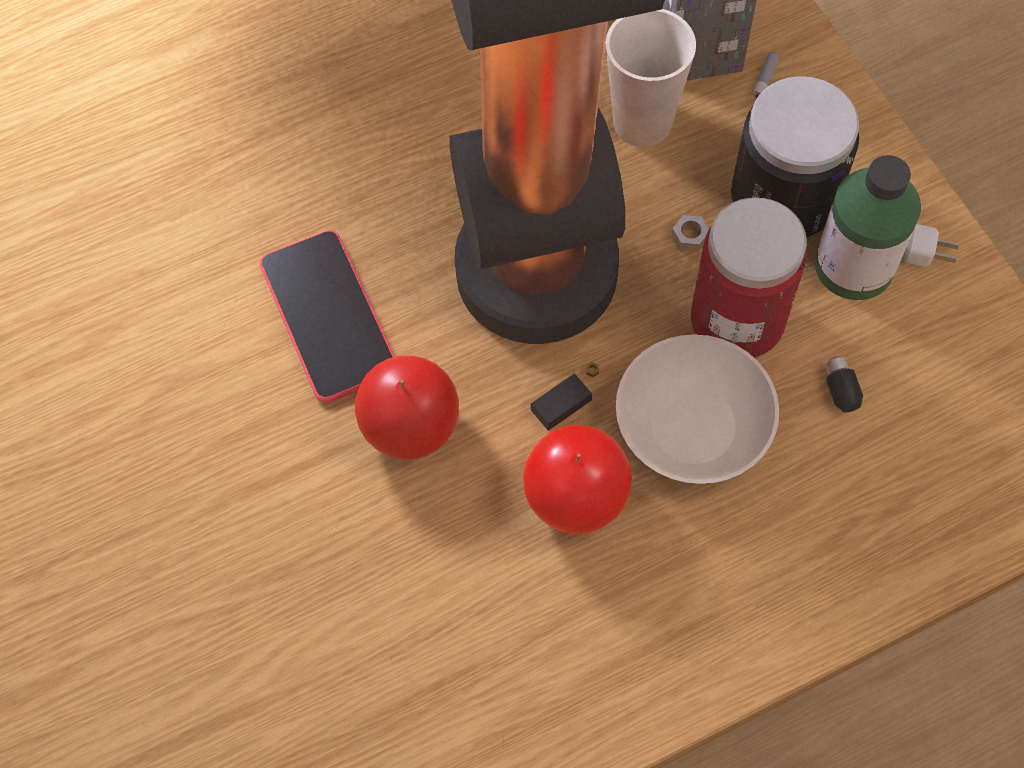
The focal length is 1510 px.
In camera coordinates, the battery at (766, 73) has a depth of 50.2 inches.
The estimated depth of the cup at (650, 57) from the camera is 48.5 inches.
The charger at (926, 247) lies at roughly 46.7 inches from the camera.
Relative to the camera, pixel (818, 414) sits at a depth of 45.5 inches.
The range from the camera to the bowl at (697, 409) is 45.4 inches.
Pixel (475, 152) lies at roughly 41.3 inches from the camera.
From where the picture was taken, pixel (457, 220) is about 48.6 inches away.
